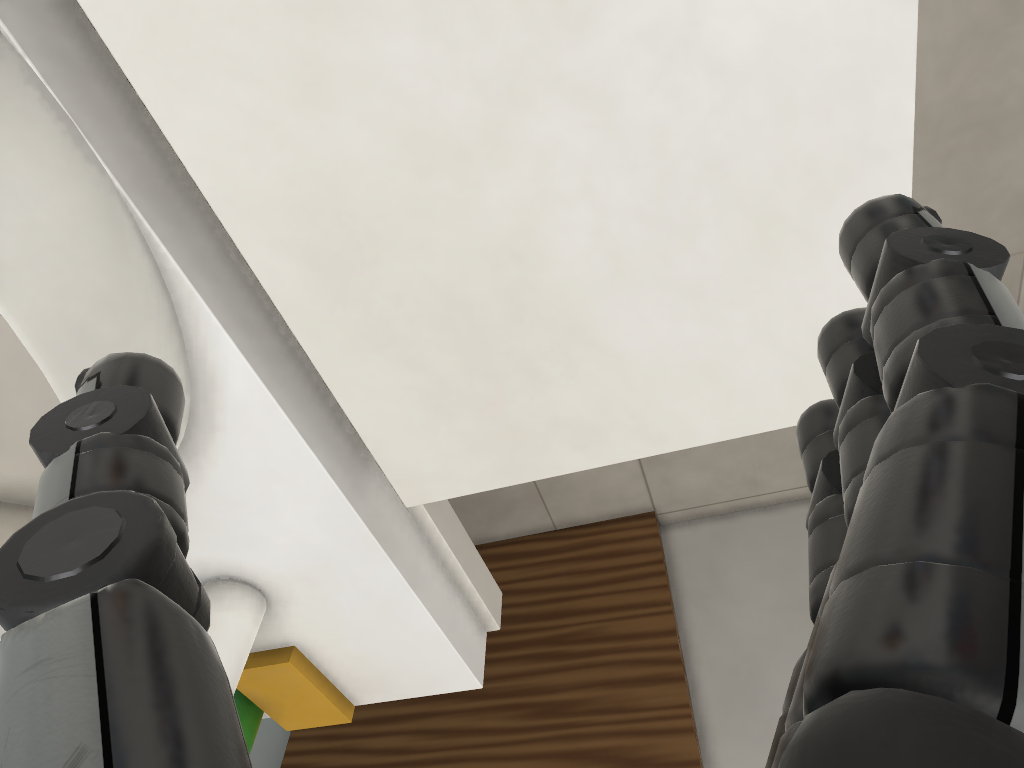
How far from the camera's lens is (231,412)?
56.0 cm

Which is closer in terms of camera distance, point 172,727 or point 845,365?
point 172,727

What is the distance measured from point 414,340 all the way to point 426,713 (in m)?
1.435

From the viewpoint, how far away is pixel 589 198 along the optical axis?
43.1 centimetres

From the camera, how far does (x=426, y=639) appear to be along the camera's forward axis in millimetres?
773

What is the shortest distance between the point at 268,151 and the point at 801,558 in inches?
66.69

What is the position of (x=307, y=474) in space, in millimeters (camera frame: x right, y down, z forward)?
(-191, 85, 605)

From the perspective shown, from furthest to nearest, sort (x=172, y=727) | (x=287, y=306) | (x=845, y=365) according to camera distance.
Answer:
(x=287, y=306) > (x=845, y=365) > (x=172, y=727)

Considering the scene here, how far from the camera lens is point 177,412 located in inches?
5.05

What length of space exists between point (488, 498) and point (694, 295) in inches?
58.30

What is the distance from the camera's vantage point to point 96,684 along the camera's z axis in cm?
6.8

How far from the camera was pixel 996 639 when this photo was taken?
43 millimetres

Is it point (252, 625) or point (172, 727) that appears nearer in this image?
point (172, 727)

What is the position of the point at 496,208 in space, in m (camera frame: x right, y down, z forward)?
(-0.010, -0.119, 0.438)

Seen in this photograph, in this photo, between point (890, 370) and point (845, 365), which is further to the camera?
point (845, 365)

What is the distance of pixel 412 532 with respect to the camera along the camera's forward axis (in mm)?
749

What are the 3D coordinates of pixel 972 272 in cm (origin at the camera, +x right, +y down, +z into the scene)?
(6.3, -1.5, 8.8)

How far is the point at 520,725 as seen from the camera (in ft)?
5.042

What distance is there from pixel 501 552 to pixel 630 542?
0.395m

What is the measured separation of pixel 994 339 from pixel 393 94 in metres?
0.386

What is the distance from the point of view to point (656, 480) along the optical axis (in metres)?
1.815

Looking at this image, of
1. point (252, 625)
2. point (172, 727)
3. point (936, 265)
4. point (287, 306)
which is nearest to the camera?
point (172, 727)

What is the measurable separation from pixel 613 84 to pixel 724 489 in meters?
1.611
